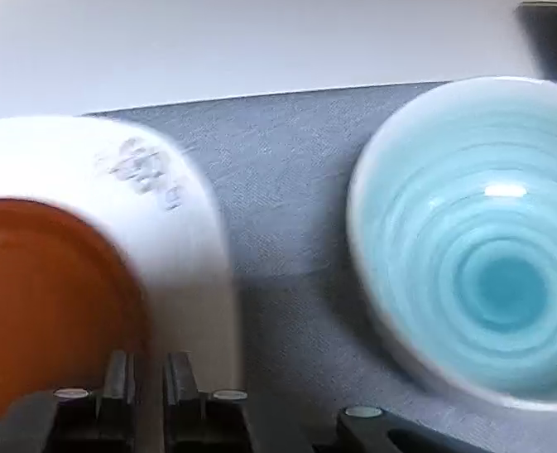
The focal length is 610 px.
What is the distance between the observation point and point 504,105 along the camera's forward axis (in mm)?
211

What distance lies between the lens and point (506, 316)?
0.691ft

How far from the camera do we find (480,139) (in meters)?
0.21

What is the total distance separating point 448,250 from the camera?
0.22 m

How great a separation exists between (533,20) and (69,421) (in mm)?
309

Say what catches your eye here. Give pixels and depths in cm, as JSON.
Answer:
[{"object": "teal bowl", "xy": [522, 244], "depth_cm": 22.1}, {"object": "white plate", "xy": [1, 153], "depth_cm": 23.8}]

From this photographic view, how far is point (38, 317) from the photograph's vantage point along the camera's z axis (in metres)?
0.21

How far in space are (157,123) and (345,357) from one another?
0.452ft

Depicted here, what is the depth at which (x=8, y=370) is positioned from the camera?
198mm

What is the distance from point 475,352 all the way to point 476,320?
12 mm

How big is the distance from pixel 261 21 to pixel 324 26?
0.115 feet

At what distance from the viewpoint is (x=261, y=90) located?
0.29 meters

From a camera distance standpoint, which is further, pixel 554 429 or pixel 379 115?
pixel 379 115

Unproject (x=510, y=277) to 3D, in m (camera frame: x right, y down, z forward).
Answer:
(0.087, 0.019, 0.218)

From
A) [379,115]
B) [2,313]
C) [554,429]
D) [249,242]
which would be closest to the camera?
[554,429]

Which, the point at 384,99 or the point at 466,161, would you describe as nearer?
the point at 466,161

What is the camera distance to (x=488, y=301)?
0.21m

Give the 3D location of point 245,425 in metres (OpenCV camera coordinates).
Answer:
(-0.004, 0.031, 0.091)
